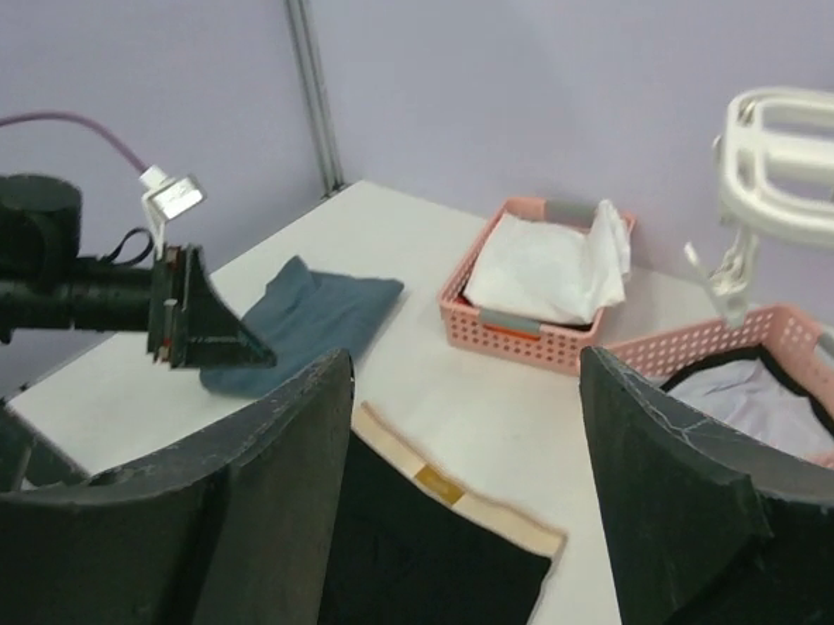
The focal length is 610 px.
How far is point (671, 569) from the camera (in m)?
0.082
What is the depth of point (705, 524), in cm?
7.0
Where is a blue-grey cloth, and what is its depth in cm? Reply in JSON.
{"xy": [321, 311], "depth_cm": 85.7}
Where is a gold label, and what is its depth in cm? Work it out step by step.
Position in the image: (430, 477)
Edge pixels: (419, 471), (458, 499)
Span in the image = √((458 - 419)² + (499 - 471)²) = 48 px
True span ≈ 5.4 cm
Distance = focal length × true span / span in the image = 610 × 5.4 / 48 = 68.6 cm
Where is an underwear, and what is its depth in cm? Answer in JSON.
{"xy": [441, 558], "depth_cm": 59.5}
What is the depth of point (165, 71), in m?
0.913
